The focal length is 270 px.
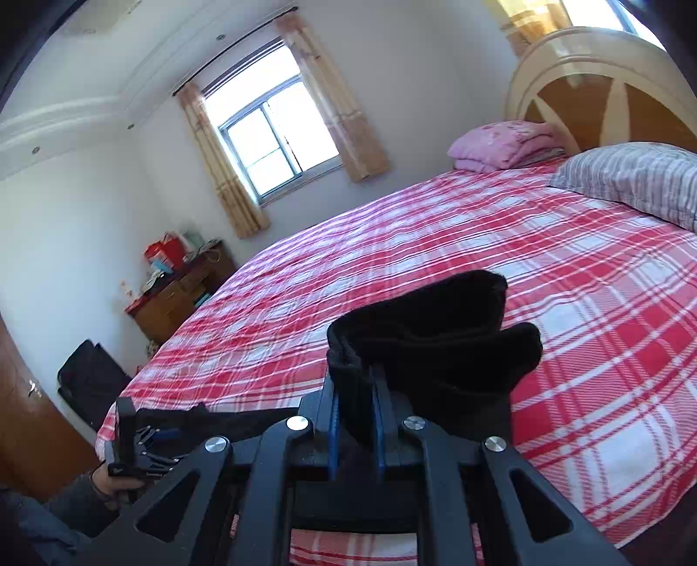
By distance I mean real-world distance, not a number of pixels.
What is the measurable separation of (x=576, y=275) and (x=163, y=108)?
363.3 cm

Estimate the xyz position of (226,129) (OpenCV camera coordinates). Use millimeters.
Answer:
(-1253, -1732, 2102)

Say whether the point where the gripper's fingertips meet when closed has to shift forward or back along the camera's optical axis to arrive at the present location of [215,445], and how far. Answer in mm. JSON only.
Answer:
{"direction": "back", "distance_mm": 66}

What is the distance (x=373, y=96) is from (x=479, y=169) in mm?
1407

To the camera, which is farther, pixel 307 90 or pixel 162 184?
pixel 162 184

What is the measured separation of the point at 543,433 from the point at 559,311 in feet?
0.482

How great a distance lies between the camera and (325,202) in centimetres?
234.0

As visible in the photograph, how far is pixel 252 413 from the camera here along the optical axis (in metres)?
0.345

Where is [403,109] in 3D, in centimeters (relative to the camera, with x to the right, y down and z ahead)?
(44.5, -160.1, 180.3)

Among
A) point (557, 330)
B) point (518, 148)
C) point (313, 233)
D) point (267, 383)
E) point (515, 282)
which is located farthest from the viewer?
point (313, 233)

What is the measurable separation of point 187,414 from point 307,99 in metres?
2.562

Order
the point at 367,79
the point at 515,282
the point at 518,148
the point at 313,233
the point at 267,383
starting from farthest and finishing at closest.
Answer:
the point at 367,79 > the point at 313,233 > the point at 518,148 > the point at 267,383 > the point at 515,282

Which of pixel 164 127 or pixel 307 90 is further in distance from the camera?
pixel 164 127

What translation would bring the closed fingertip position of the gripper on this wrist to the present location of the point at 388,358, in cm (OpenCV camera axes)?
(1.6, -1.0, -0.9)

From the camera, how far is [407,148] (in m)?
1.975

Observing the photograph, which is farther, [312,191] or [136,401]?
[312,191]

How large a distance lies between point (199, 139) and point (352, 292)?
8.581 feet

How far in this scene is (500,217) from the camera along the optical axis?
54.4 cm

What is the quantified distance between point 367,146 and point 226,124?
1.485m

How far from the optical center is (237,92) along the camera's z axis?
6.224 feet

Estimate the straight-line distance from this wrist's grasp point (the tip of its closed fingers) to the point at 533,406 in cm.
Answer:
15.0

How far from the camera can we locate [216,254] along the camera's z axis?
8.155 feet

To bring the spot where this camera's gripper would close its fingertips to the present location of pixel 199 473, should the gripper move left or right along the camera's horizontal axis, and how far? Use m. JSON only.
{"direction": "left", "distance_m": 0.041}

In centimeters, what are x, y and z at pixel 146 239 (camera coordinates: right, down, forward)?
(-216.3, -64.1, 219.8)

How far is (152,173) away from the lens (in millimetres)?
2306

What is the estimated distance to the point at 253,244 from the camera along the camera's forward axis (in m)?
2.636

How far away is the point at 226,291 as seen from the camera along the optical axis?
1.112 meters
